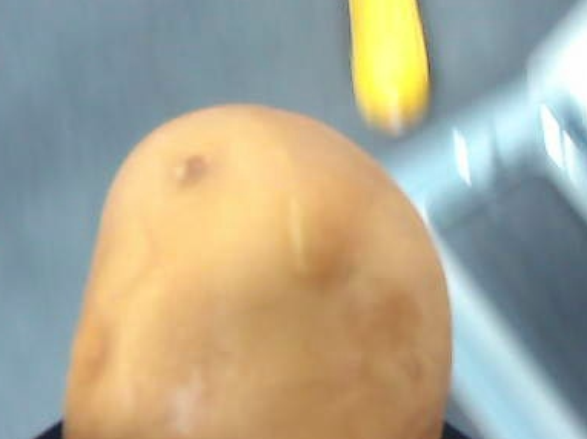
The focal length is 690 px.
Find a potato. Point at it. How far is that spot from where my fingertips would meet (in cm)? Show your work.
Where the fingertips would meet: at (262, 421), depth ~ 13.4 cm
Potato: at (261, 347), depth ~ 8.3 cm
Forward = object depth - fingertip depth = 8.3 - 13.4 = -5.1 cm
Right of the fingertips ~ 0.0 cm
Down from the fingertips ~ -1.9 cm
Distance = sqrt(forward**2 + right**2 + down**2) = sqrt((-5.1)**2 + 0.0**2 + (-1.9)**2) = 5.4 cm
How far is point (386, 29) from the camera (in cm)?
41.0
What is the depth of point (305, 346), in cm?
8.4
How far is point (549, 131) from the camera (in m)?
0.43
